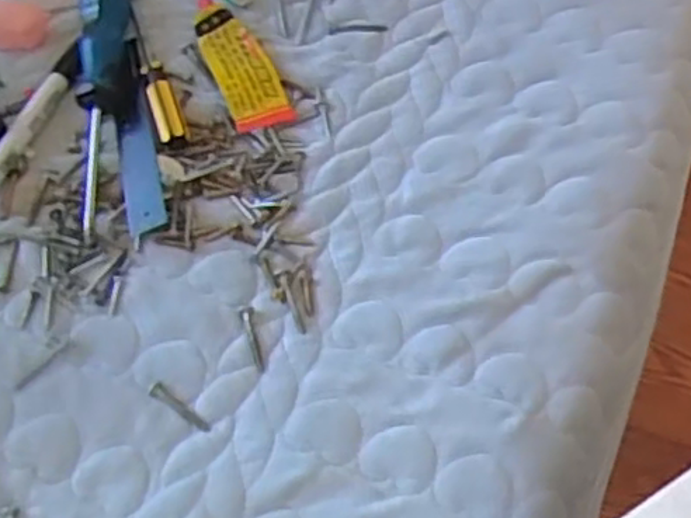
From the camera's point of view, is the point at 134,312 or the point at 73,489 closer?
the point at 73,489

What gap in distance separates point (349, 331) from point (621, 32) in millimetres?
287

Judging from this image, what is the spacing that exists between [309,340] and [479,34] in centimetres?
25.2

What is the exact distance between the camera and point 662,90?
57.1 centimetres

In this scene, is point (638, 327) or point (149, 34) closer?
point (638, 327)

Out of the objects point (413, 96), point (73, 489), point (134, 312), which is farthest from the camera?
point (413, 96)

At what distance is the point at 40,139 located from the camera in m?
0.57

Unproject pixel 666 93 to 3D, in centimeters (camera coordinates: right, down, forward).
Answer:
(21.3, -11.0, 56.9)

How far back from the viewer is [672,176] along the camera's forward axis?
0.56 metres

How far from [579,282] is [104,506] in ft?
0.95

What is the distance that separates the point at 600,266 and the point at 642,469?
45.8cm

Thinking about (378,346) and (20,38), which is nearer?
(378,346)

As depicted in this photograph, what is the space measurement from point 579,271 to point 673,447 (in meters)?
0.47

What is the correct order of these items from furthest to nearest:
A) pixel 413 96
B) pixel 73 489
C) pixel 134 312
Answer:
1. pixel 413 96
2. pixel 134 312
3. pixel 73 489

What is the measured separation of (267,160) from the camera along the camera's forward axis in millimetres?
562

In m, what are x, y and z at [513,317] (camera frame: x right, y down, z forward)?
(0.097, 0.034, 0.498)

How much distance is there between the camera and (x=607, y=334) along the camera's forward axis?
1.654 feet

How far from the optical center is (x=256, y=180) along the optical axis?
1.824ft

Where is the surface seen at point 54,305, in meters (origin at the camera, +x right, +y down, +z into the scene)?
(-0.169, 0.027, 0.522)

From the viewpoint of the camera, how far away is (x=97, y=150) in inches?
22.29

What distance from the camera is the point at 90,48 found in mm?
584

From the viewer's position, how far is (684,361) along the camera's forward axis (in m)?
0.94

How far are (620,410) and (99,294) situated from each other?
31.5 centimetres
